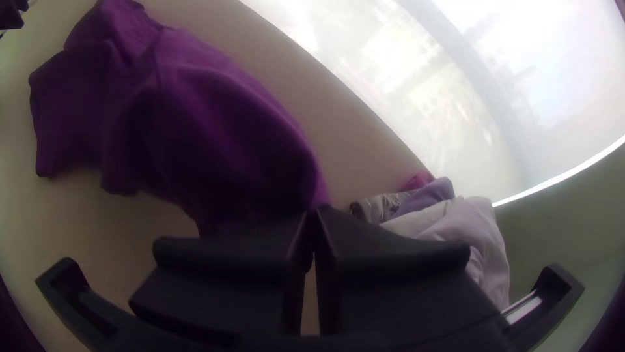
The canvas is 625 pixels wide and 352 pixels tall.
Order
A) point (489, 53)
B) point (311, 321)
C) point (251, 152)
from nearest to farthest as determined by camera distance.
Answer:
point (251, 152) < point (311, 321) < point (489, 53)

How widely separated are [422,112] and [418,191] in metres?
0.379

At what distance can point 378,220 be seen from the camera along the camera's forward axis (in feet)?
0.885

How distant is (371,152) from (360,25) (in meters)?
0.373

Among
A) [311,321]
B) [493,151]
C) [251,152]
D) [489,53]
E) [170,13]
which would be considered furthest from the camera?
[493,151]

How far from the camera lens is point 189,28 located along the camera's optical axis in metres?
0.289

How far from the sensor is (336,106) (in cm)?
36.6

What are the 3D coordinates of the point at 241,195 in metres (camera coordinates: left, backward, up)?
(0.035, -0.104, -0.022)

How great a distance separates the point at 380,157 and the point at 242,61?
273 millimetres

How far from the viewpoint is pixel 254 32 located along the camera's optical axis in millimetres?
349

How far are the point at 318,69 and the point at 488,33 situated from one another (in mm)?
426

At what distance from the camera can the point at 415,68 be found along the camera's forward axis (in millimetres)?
527

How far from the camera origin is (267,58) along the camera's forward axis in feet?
1.109

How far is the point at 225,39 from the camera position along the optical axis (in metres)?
0.314

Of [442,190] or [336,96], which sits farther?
[336,96]

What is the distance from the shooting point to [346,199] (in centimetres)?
30.5

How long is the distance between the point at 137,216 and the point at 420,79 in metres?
0.657

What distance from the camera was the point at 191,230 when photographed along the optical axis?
0.200 meters

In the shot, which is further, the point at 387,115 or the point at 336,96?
the point at 387,115

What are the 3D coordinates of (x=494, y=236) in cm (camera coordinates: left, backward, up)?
(-24.6, -21.1, -11.9)

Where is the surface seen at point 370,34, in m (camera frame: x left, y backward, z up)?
(-0.152, -0.530, 0.307)

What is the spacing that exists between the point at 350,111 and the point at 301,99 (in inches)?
3.62

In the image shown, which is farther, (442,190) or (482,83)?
(482,83)
